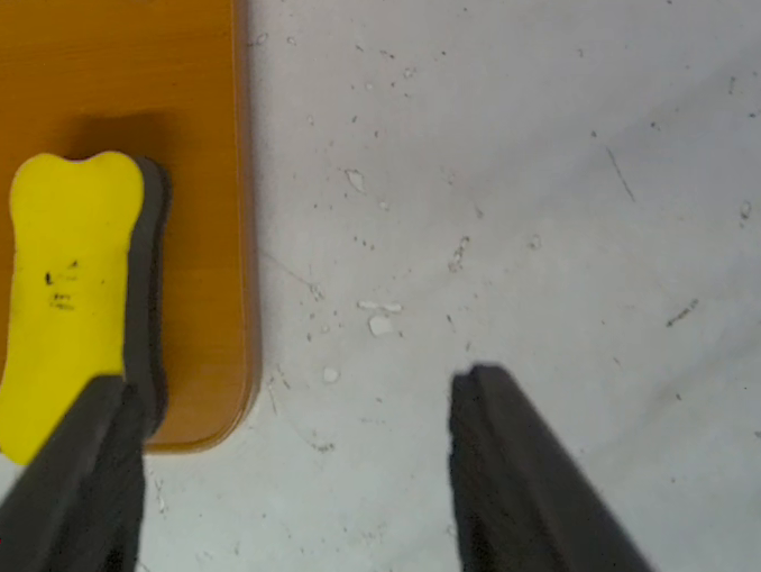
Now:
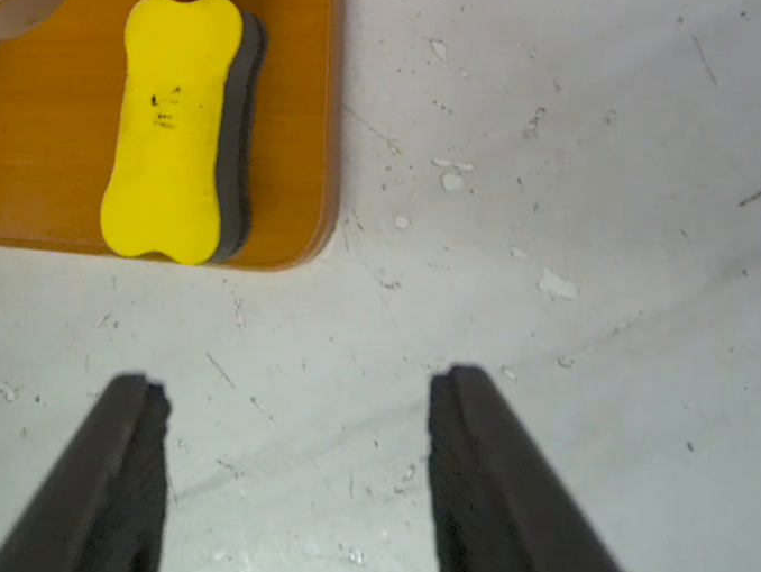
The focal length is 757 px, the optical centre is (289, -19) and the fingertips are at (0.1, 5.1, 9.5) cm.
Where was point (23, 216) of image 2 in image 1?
out of view
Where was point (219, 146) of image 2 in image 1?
[126, 325]
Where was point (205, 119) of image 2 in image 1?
[109, 296]
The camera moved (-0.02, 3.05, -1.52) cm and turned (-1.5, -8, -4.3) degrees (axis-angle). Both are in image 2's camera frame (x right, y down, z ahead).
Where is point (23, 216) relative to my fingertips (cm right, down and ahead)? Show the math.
Same point in image 1: out of view, so can't triangulate
Depth by eye ≈ 25.2 cm
Right of the camera ≈ -8.9 cm
Down from the camera ≈ 7.3 cm
Offset = (right, down, depth) - fingertips = (-8.9, 7.3, 25.2) - (0.1, 5.1, 9.5) = (-9.0, 2.2, 15.7) cm
If I closed now, would that point be between the fingertips? no
